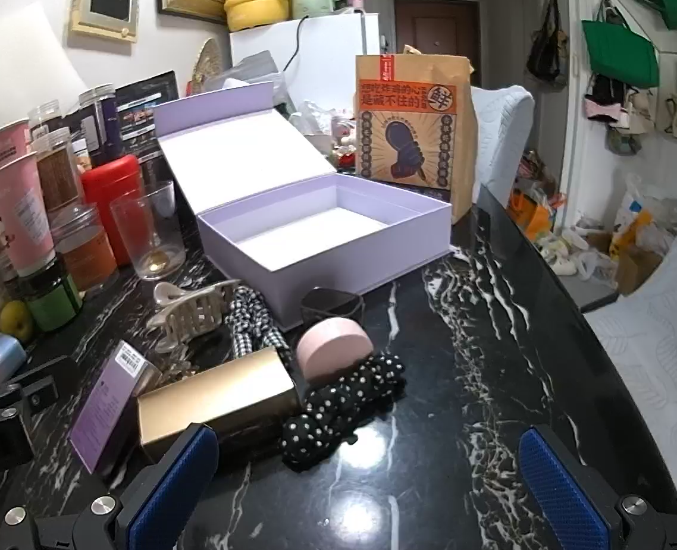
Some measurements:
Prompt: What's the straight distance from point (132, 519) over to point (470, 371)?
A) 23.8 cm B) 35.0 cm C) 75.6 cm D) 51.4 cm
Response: A) 23.8 cm

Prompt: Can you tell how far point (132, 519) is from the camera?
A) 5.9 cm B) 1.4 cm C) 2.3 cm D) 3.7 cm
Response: A) 5.9 cm

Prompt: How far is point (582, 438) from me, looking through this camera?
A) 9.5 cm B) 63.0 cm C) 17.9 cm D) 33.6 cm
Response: C) 17.9 cm

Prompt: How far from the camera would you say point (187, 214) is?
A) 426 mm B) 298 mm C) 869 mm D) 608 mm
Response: D) 608 mm

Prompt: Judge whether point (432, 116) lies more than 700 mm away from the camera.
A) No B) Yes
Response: A) No

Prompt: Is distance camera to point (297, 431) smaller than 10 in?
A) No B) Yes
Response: B) Yes

